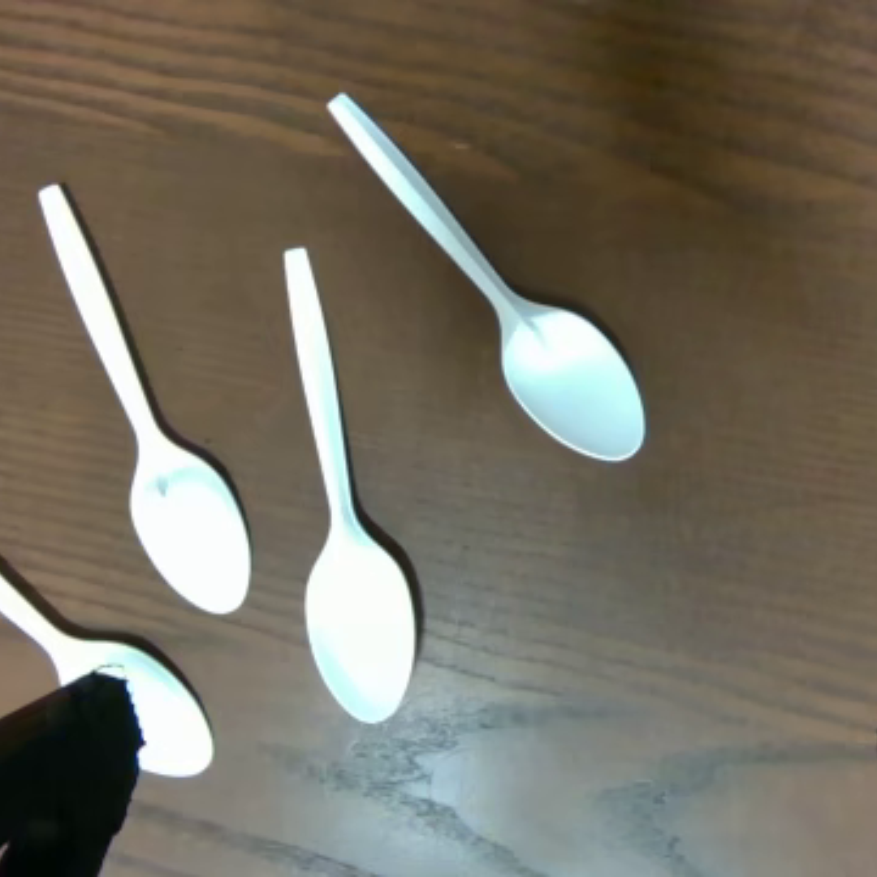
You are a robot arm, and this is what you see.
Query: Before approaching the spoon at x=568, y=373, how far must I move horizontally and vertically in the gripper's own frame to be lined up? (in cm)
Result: right 2.4 centimetres, down 2.8 centimetres
